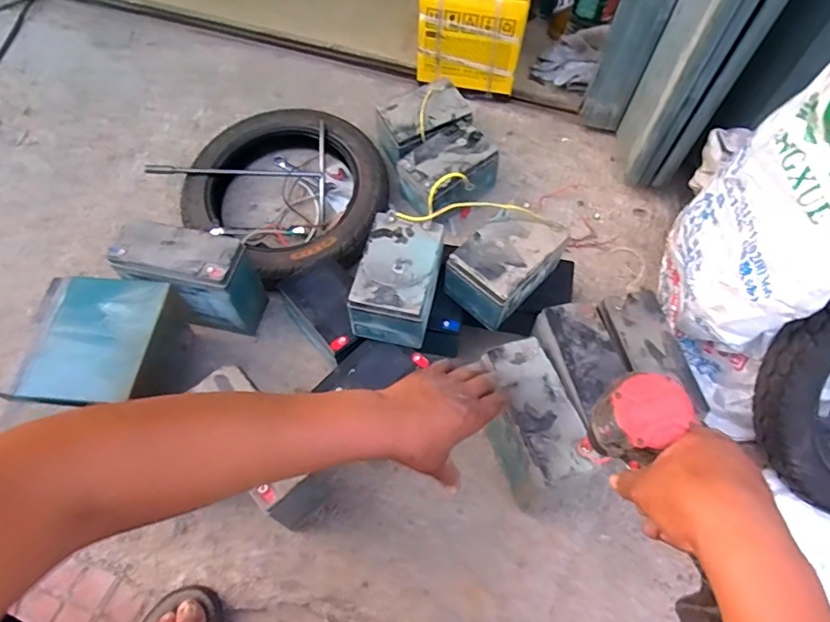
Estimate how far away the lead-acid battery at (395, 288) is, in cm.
71.3
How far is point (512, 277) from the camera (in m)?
0.681
